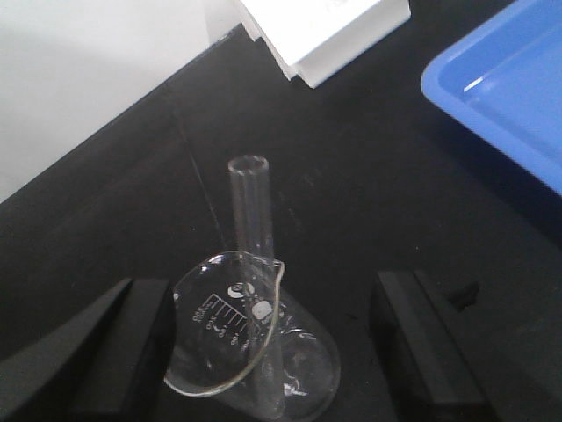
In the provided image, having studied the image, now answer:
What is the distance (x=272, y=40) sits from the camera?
0.411 m

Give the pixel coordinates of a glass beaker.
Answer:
(219,335)

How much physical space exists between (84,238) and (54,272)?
53mm

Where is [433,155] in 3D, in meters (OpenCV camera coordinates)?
(0.127, -0.026, 0.343)

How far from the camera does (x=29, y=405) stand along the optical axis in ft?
0.198

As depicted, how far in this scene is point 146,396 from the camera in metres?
0.082

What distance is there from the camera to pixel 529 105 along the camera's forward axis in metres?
0.323

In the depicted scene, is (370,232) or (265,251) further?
(370,232)

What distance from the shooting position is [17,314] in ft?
1.687

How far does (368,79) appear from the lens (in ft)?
1.436

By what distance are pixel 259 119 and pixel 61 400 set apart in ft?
1.460

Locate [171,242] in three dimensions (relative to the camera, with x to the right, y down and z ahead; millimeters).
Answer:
(-104, 56, 446)

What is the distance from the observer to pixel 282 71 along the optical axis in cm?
53.3

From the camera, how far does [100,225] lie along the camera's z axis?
21.12 inches

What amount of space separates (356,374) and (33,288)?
1.412ft

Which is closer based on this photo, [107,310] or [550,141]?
[107,310]

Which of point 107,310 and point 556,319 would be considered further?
point 556,319
